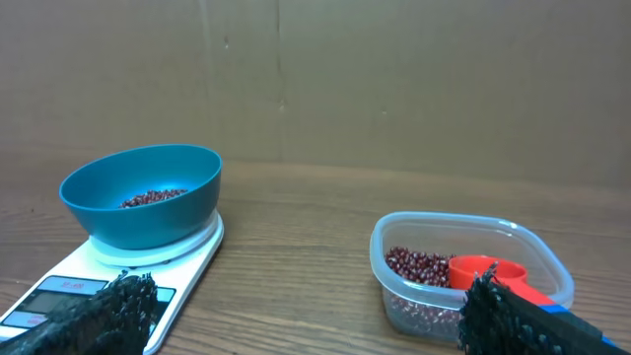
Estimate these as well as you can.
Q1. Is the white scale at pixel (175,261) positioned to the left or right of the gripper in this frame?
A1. Left.

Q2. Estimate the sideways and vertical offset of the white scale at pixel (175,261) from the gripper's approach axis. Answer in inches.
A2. 5.9 inches left, 6.1 inches down.

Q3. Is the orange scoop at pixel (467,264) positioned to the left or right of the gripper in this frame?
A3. Right.

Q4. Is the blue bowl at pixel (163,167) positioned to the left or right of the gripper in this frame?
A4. Left.

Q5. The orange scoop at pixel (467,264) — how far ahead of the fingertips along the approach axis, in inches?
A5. Around 7.0 inches.

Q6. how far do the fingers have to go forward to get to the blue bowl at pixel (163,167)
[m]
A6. Around 0.334 metres.

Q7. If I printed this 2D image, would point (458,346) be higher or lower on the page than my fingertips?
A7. Lower.

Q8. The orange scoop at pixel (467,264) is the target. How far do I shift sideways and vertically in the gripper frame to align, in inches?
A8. 5.9 inches right, 5.4 inches down.

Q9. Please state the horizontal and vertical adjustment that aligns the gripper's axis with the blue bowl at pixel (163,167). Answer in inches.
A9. 8.2 inches left, 4.0 inches down.

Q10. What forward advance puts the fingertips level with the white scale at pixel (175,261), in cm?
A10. Around 20.1 centimetres.

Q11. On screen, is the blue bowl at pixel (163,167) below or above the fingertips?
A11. Above.

